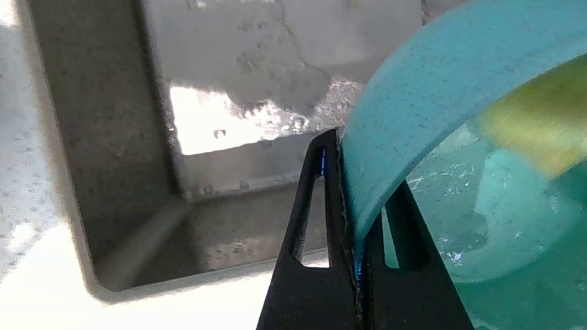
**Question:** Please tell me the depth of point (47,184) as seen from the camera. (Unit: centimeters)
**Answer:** 22.1 centimeters

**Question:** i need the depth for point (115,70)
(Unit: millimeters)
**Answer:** 336 millimeters

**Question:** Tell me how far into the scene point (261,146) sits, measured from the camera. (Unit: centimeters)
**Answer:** 44.9 centimeters

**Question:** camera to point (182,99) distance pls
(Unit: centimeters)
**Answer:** 43.7 centimeters

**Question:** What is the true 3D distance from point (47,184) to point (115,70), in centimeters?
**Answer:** 14.5 centimeters

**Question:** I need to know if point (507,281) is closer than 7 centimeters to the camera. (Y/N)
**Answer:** N

